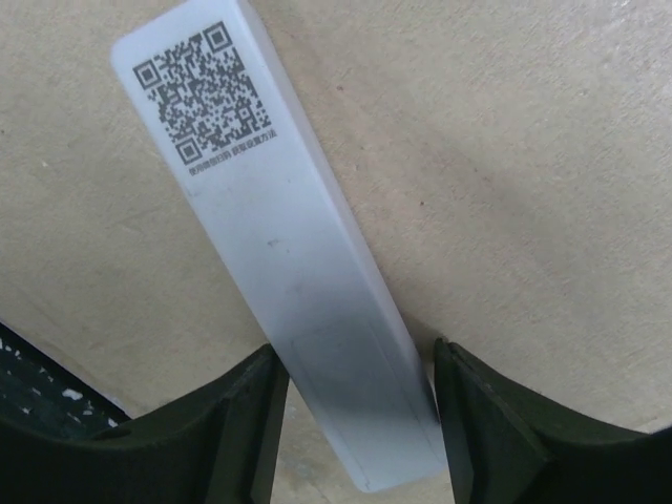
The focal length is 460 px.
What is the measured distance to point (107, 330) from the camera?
0.165 m

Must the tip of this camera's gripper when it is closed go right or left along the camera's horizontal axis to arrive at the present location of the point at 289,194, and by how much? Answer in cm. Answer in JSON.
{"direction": "left", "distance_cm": 2.0}

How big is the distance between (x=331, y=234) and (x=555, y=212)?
2.65 inches

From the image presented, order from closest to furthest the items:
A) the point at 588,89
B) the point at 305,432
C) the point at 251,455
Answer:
the point at 251,455 → the point at 588,89 → the point at 305,432

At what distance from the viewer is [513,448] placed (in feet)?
0.217

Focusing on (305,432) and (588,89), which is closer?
(588,89)

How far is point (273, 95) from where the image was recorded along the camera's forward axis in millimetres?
109

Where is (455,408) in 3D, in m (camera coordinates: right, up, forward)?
(0.029, -0.038, 0.107)

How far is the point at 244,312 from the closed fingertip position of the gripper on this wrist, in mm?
40

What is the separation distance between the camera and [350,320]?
4.96 inches

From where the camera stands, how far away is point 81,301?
16.2 centimetres

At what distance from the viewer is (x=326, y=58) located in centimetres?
12.4

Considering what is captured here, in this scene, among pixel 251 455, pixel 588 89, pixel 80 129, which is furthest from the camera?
pixel 80 129

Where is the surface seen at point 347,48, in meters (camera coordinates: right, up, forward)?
(0.003, 0.055, 0.123)

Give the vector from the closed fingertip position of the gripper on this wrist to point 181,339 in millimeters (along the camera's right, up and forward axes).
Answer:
(-62, -2, 14)

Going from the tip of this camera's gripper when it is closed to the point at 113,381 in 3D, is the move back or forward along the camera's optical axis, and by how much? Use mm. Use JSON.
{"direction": "forward", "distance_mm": 25}

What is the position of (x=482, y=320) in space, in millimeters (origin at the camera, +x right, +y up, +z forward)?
(48, -22, 145)

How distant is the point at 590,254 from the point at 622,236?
0.033 ft

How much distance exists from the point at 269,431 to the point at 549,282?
3.67 inches

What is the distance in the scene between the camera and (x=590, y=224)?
0.426 ft

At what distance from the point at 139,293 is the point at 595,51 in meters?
0.156

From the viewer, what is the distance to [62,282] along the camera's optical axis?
0.160 meters

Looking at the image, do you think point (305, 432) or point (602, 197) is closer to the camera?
point (602, 197)

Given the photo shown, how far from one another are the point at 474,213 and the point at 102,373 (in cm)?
14.3

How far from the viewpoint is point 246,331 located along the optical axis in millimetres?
157

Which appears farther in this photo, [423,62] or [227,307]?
[227,307]

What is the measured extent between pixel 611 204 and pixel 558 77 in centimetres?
4.0
